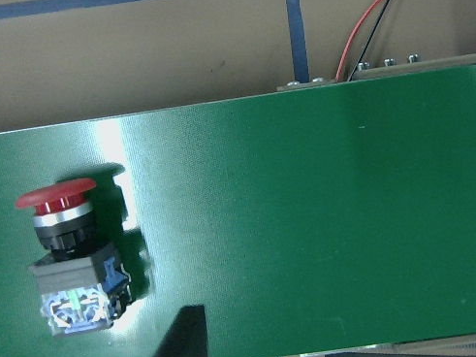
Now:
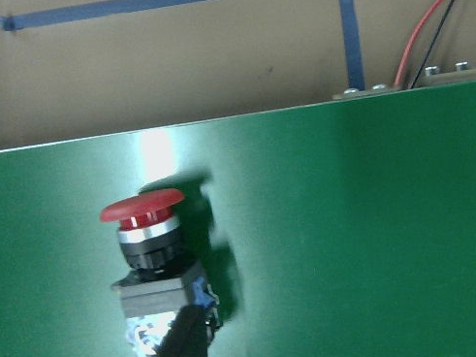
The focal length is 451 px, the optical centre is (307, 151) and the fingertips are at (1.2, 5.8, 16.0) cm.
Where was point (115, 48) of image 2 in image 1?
[73, 41]
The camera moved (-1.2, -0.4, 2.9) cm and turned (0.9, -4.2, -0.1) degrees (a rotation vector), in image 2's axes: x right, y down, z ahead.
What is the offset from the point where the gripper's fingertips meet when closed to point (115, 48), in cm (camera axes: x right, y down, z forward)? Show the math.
Match in image 1: (73, 41)
Lens distortion: small
Without the rotation = (73, 41) rotated by (-0.9, 4.2, 0.1) degrees = (114, 52)
Shift in y = 52 - 48 = 4 px, too small to triangulate
Depth by eye ≈ 30.7 cm
Right of the camera = (x - centre x) * depth / focal length = (115 - 307) * 30.7 / 451 = -13.1 cm
Down from the camera = (y - centre y) * depth / focal length = (48 - 151) * 30.7 / 451 = -7.0 cm
Offset = (right, down, depth) - fingertips = (-13.1, -7.0, 30.7) - (1.2, 5.8, 16.0) = (-14.3, -12.8, 14.7) cm
Would the fingertips close on that exact spot? no
